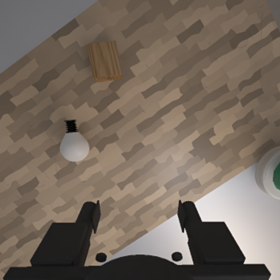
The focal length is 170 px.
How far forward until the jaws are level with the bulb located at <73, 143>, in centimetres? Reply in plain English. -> The forward distance from the fingertips along the approach axis to the bulb located at <73, 143> is 10.7 cm.
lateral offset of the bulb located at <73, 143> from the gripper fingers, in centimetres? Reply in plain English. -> Centering the tool tip on the bulb located at <73, 143> calls for a sideways translation of 8.7 cm to the left.
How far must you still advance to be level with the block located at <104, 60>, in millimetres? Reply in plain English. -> In the gripper's forward direction, the gap from the tips to the block located at <104, 60> measures 141 mm.
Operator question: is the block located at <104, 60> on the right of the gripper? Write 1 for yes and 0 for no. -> 0
